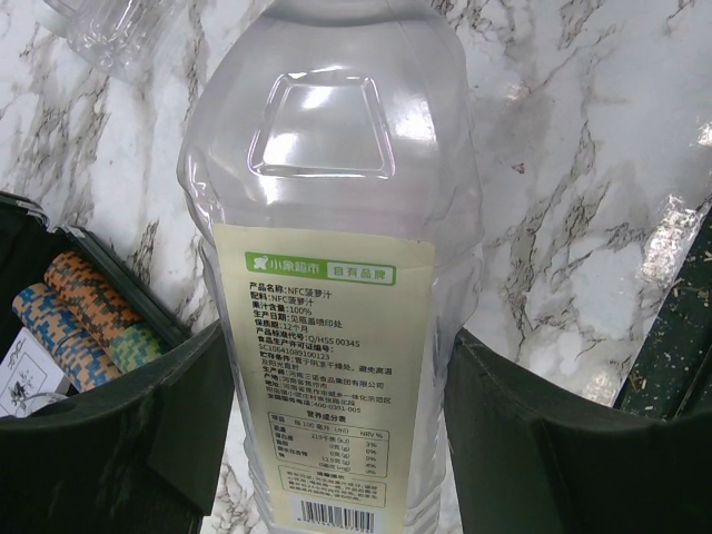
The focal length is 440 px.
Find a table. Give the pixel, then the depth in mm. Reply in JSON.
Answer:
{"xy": [556, 223], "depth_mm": 277}

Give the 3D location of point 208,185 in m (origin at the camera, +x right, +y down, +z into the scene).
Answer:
(-0.033, -0.019, 0.096)

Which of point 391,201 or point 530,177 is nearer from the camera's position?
point 391,201

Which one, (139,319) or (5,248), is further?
(5,248)

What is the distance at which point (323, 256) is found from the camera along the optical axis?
0.316 ft

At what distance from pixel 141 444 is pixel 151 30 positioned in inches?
17.00

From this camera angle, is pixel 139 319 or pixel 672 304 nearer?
pixel 672 304

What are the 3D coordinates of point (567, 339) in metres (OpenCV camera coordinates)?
(0.131, 0.042, 0.272)

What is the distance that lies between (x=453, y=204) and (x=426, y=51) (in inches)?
1.29

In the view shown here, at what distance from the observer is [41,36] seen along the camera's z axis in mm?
445

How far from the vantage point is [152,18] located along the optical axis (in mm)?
394

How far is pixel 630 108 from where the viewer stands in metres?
0.265

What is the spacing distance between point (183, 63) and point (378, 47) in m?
0.360

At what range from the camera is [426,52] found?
0.300ft

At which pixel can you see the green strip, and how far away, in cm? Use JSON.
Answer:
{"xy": [322, 267], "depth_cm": 9.8}

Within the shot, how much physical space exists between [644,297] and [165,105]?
0.403 meters

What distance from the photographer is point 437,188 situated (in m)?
0.089

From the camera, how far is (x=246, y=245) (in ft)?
0.323

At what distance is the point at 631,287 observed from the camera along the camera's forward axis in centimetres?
26.2

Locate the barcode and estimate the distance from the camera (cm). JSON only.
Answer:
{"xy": [334, 514], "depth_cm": 15.6}
